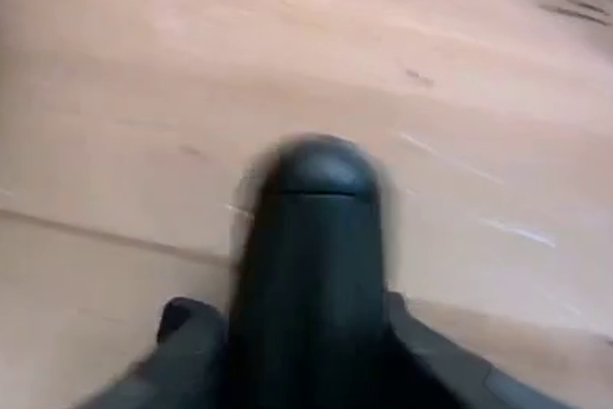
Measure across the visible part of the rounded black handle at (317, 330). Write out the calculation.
Real span ≈ 2.6 cm
Edge pixels: (230, 324), (386, 335)
Apparent span = √((386 − 230)² + (335 − 324)²) = 156 px
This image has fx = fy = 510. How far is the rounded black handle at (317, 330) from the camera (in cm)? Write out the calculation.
Distance = focal length × real span / apparent span = 510 × 2.6 / 156 = 8.5 cm
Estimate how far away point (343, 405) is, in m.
0.081
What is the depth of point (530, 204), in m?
0.104
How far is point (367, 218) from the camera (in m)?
0.085
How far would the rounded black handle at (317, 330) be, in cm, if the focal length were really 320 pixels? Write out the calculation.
Distance = focal length × real span / apparent span = 320 × 2.6 / 156 = 5.3 cm
